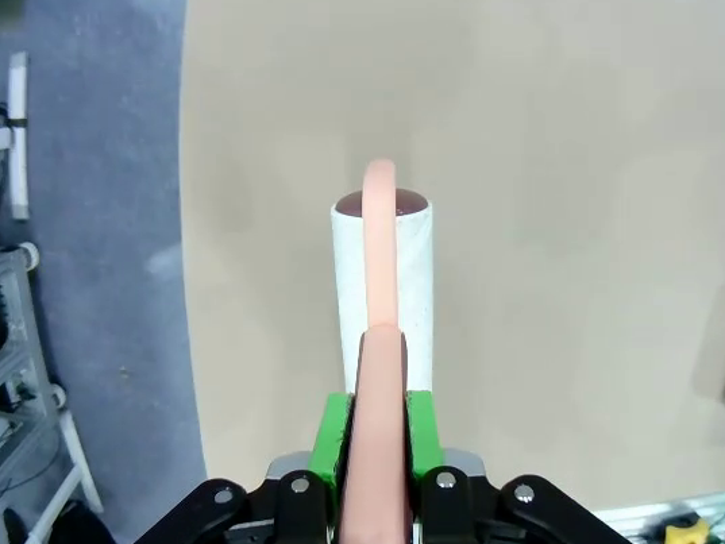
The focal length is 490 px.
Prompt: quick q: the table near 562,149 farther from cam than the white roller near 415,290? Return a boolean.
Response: true

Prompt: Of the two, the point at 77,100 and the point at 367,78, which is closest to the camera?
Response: the point at 367,78

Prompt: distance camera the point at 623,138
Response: about 13.3 inches

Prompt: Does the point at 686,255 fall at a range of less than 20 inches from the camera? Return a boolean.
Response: true

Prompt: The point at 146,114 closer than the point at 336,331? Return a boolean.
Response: false

